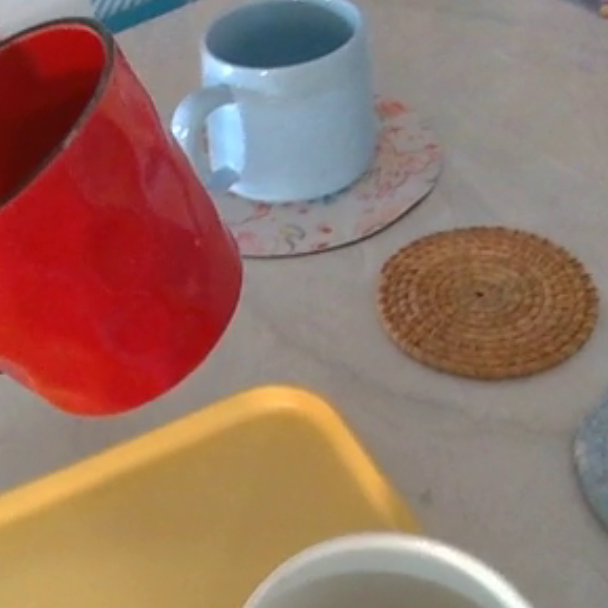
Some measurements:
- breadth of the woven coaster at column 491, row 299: 10.7 centimeters
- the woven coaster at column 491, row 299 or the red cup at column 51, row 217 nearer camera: The red cup
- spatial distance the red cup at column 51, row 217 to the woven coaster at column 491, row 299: 28.6 centimeters
